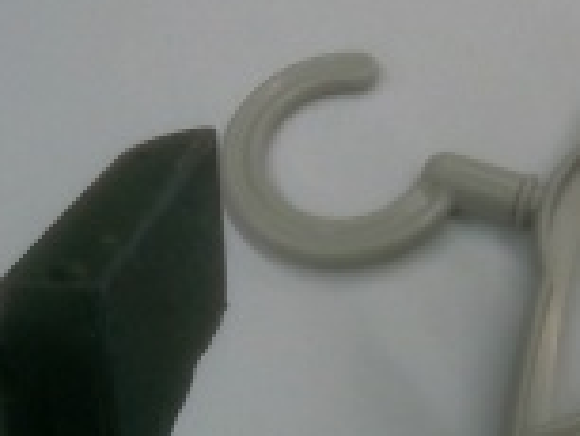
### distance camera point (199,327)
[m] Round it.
0.10

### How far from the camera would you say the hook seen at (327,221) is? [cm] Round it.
20

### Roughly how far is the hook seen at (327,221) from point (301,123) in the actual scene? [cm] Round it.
3

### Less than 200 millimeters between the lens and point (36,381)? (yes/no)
Yes.

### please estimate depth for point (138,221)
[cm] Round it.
8

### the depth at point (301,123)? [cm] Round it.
22

